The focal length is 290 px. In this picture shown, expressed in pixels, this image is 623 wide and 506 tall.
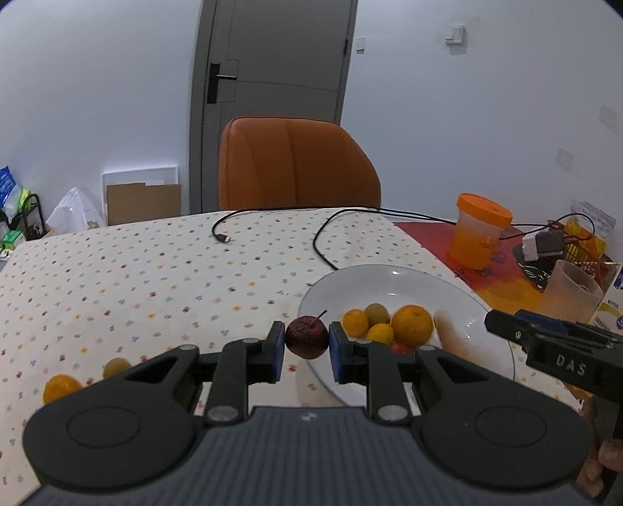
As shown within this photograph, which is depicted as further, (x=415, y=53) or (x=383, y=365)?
(x=415, y=53)

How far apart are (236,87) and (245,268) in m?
1.396

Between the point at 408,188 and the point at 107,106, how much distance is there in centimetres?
159.1

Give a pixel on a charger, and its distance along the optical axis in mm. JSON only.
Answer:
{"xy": [541, 243], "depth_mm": 465}

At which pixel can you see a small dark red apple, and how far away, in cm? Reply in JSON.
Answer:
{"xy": [306, 336], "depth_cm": 13.2}

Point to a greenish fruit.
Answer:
(116, 366)

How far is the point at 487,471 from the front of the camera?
36 millimetres

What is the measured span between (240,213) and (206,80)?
123.6 centimetres

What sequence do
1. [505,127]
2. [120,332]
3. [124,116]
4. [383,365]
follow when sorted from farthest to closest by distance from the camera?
[124,116], [505,127], [120,332], [383,365]

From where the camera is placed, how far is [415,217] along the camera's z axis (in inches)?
22.95

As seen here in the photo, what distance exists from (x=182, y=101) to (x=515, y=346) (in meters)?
1.653

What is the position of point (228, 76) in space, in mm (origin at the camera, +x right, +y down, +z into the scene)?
(-426, -976, 1279)

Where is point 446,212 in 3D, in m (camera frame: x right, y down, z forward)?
(0.528, -0.182, 1.018)

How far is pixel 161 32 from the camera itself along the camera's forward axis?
1001 millimetres

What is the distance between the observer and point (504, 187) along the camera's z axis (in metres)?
0.746

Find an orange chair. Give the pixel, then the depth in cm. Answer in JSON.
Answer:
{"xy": [295, 164], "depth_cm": 68.2}

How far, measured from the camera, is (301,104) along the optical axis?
1.512 metres

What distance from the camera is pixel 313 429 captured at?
5.4 cm

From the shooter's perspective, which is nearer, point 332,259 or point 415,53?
point 332,259

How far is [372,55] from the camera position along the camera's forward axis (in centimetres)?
123.7

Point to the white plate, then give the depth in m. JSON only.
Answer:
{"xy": [396, 283], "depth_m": 0.310}

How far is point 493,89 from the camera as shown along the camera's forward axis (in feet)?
2.257
